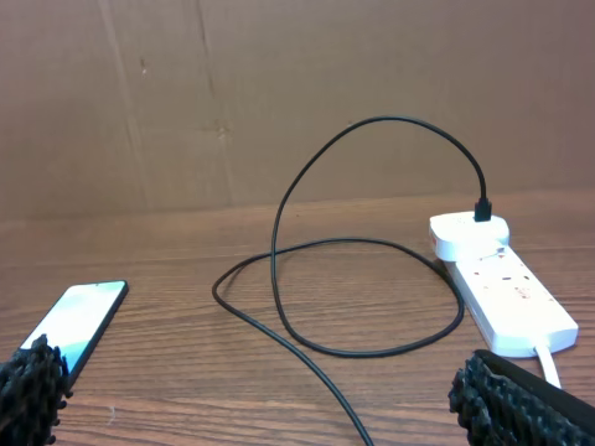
Query: Would you say the spot at pixel (132,378) lies more than 60cm from where the camera is? Yes or no?
Result: No.
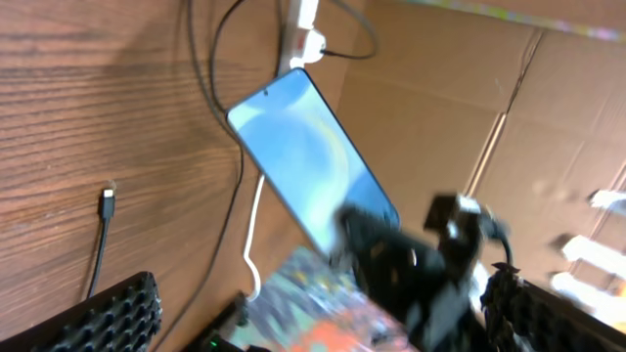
Query: Would you say the spot at pixel (188,110) lies more than 20cm from where the camera is? Yes or no?
Result: Yes.
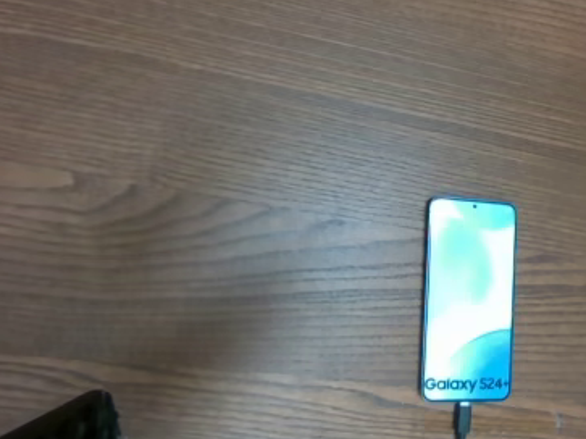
Query: Would you say the spot at pixel (489,139) lies more than 20cm from where the camera is? Yes or no?
Result: Yes.
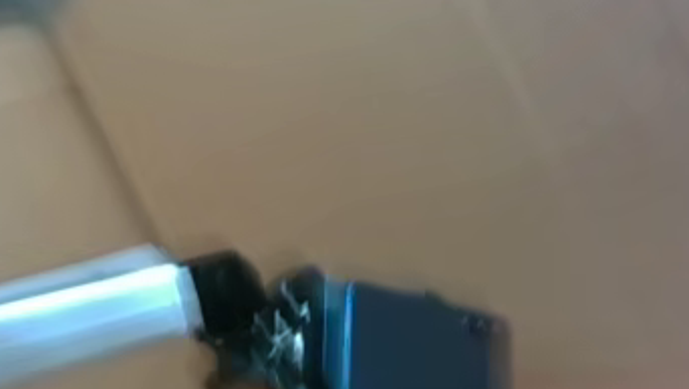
Query: Would you say the spot at pixel (254,307) lies more than 70cm from where the camera is? Yes or no?
Result: No.
